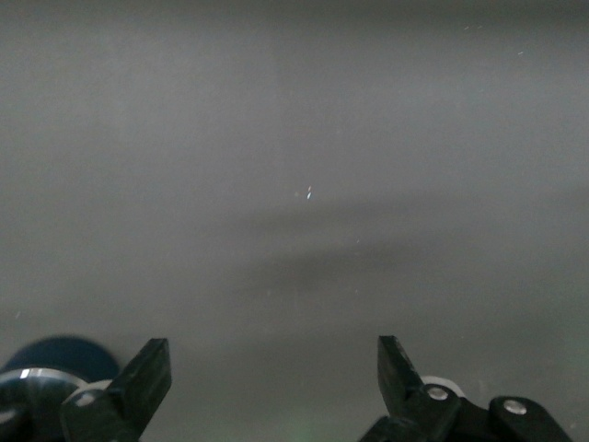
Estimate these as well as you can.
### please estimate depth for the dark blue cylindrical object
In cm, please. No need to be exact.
49 cm

